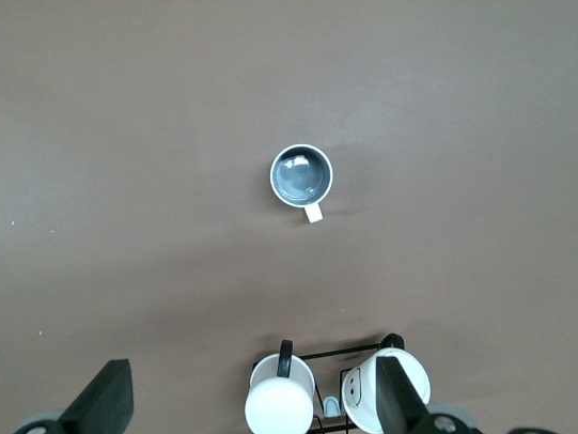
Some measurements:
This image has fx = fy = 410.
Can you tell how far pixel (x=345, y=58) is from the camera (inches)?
24.0 in

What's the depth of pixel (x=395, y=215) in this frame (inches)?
25.1 in

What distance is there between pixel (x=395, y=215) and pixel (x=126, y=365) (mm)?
541 mm

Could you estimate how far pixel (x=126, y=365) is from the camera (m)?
0.149 m

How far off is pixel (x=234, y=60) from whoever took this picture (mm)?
613 mm

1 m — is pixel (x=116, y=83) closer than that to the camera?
yes

